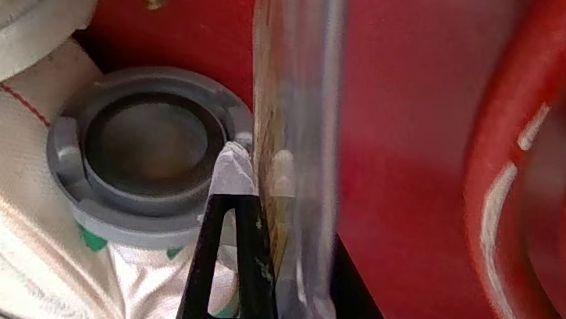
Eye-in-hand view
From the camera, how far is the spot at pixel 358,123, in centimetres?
26.0 cm

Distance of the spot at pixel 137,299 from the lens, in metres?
0.300 m

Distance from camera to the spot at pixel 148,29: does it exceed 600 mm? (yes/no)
no

